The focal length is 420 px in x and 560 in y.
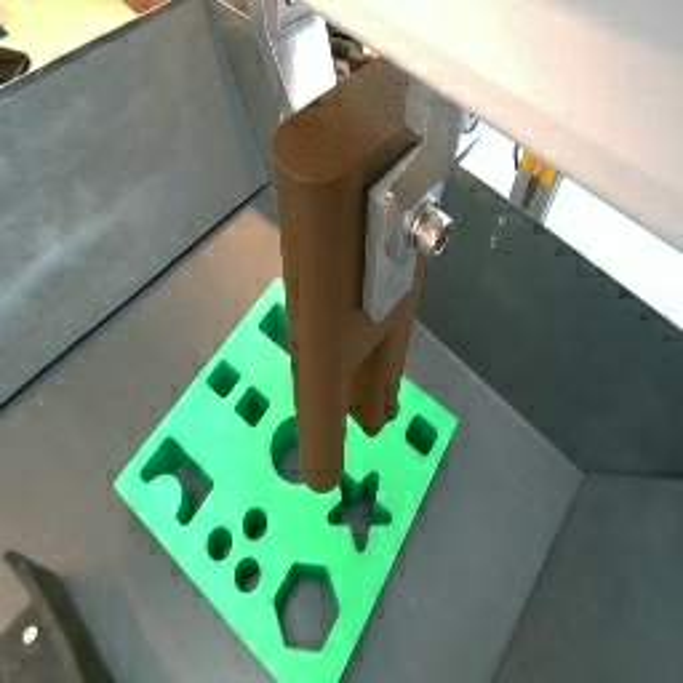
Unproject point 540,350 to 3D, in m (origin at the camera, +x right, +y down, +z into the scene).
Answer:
(0.211, 0.007, 0.423)

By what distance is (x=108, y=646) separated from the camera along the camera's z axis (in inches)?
14.10

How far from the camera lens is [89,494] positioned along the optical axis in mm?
414

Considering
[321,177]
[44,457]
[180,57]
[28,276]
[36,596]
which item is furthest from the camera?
[180,57]

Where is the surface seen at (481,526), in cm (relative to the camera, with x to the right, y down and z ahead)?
(14.7, 13.8, 41.0)

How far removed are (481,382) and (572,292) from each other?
130 mm

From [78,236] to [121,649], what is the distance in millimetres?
341

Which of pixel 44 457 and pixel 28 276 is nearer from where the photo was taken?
pixel 44 457

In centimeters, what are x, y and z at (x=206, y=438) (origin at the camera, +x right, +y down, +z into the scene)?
(-11.9, 6.9, 38.9)

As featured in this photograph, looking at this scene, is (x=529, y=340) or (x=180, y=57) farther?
(x=180, y=57)

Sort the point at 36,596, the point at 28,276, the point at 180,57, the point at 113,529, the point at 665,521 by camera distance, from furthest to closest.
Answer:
the point at 180,57 → the point at 28,276 → the point at 113,529 → the point at 665,521 → the point at 36,596

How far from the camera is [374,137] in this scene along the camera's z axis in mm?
112

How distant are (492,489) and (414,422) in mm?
99

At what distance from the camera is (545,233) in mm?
384

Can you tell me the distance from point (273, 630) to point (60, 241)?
40.1cm

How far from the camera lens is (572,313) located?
1.275ft

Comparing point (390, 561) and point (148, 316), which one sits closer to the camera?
point (390, 561)

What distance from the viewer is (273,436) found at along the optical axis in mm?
395

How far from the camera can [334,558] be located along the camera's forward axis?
0.35m

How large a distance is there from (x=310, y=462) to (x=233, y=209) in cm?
44.4

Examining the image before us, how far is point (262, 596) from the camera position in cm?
33.3

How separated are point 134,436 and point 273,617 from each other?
21.9cm

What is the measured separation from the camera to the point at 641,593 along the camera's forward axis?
1.070ft
